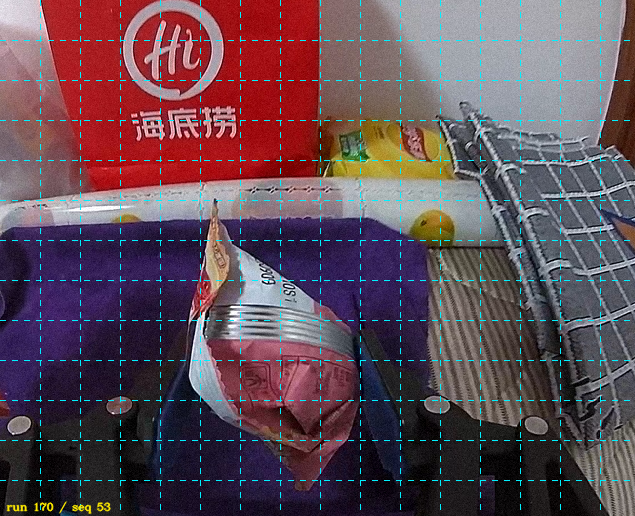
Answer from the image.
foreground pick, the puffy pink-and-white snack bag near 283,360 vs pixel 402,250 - the puffy pink-and-white snack bag near 283,360
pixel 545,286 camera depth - 20.8 cm
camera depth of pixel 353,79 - 36.1 cm
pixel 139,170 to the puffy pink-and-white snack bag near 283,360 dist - 27.5 cm
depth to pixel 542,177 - 29.4 cm
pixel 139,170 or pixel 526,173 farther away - pixel 139,170
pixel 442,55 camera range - 34.1 cm
